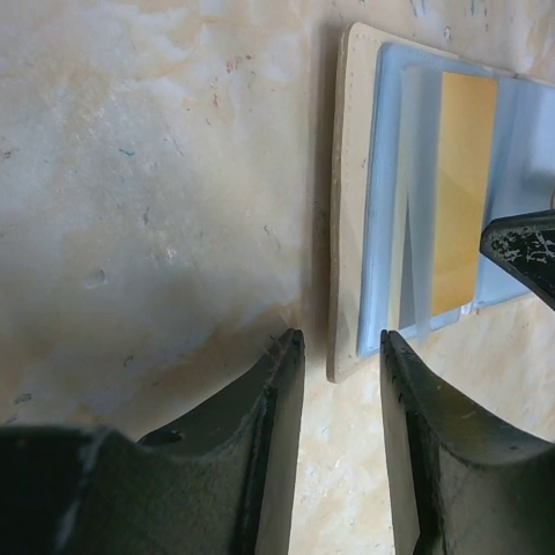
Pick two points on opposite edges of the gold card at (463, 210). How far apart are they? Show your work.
Actual size ~ 8.8 cm
Endpoints: (458, 307), (470, 76)
Apparent size = sqrt((470 - 458)**2 + (307 - 76)**2) = 231 px
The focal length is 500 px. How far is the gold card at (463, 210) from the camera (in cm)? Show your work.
Depth = focal length * actual size / apparent size = 500 * 8.8 / 231 = 19.0 cm
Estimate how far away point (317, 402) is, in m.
0.17
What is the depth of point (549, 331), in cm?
30.4
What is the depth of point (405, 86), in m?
0.15
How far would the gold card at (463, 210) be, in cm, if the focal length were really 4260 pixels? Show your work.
Depth = focal length * actual size / apparent size = 4260 * 8.8 / 231 = 162.3 cm
